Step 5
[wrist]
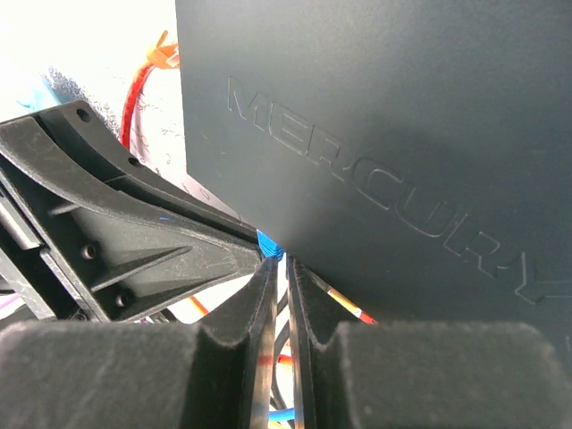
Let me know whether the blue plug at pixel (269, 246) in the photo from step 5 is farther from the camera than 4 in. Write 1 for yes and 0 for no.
1
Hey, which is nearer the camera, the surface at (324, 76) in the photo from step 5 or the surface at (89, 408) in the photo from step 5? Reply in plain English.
The closer one is the surface at (89, 408) in the photo from step 5.
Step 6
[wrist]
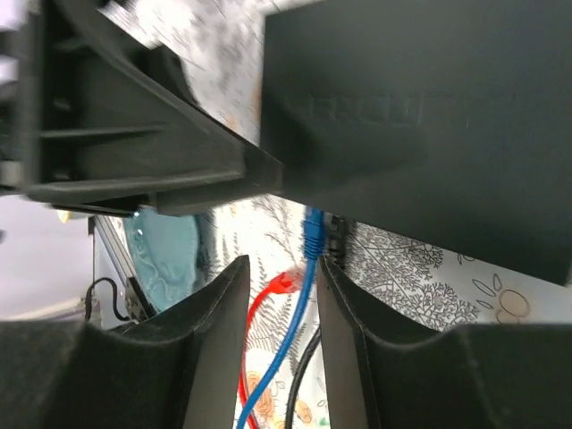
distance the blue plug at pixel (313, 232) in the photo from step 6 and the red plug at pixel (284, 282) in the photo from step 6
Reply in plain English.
Looks like 2.5 in.
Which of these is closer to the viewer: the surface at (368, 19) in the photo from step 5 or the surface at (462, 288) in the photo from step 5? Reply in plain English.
The surface at (368, 19) in the photo from step 5 is nearer.
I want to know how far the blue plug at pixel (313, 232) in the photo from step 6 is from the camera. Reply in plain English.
Depth: 7.7 in.
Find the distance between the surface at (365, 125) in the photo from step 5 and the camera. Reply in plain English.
It's about 3.2 in away.
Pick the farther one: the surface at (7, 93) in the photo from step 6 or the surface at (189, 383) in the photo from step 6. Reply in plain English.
The more distant is the surface at (7, 93) in the photo from step 6.
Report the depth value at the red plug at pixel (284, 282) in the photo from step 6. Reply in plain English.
Around 9.6 in.
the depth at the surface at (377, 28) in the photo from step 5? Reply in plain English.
2.7 in from the camera.
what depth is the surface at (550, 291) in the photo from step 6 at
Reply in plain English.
Estimated at 5.0 in.
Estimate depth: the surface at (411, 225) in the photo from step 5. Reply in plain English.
The surface at (411, 225) in the photo from step 5 sits about 3.5 in away.
